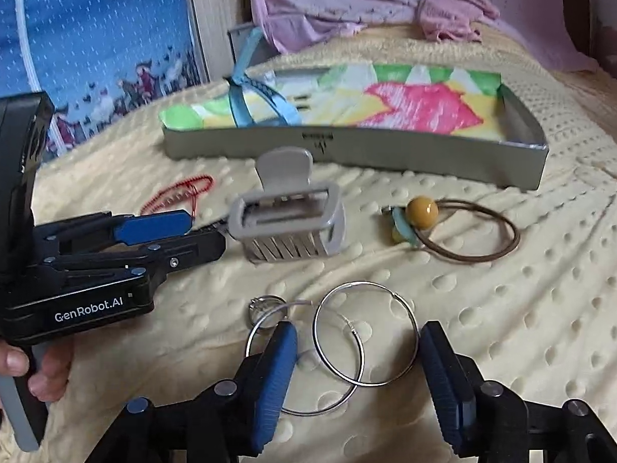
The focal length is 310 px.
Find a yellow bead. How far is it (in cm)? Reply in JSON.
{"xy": [421, 212], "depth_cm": 15.8}
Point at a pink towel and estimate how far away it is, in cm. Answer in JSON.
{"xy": [446, 14], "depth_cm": 90.7}
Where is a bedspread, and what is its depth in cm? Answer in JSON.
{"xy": [594, 311], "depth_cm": 12.1}
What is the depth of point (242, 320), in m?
0.141
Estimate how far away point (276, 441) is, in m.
0.094
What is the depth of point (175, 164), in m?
0.256
